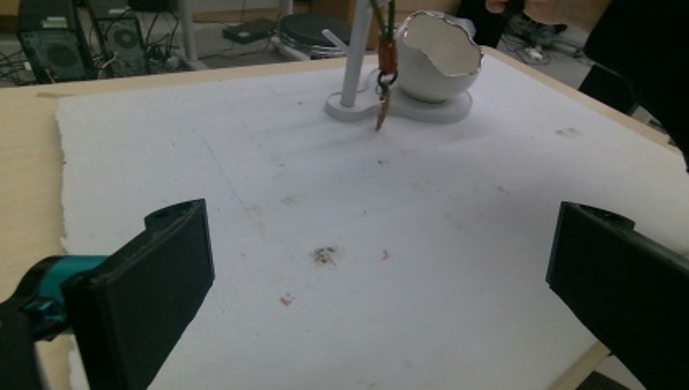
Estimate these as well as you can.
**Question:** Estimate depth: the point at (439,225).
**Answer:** Around 35.5 cm.

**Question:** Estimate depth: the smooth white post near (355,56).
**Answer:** Around 43.9 cm.

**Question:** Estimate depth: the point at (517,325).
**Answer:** Around 28.2 cm.

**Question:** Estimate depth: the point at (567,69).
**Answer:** Around 283.7 cm.

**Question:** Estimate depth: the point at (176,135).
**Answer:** Around 39.8 cm.

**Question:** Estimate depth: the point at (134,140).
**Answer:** Around 38.0 cm.

